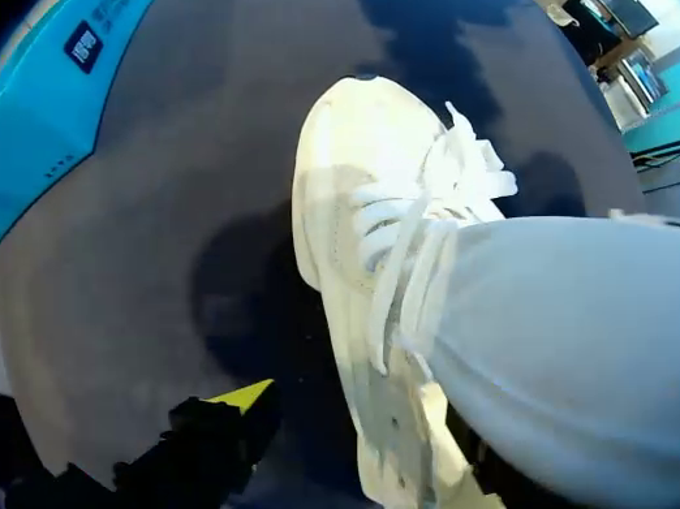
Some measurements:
Give the depth of point (306,61) relative to the camera.
Options: 18.6cm | 82.8cm | 8.8cm | 39.2cm
-> 18.6cm
Give the depth of point (222,314) relative to the camera.
Options: 16.2cm | 26.1cm
-> 16.2cm
Give the depth of point (236,137) relative to the camera.
Options: 11.0cm | 17.5cm | 6.8cm
-> 17.5cm
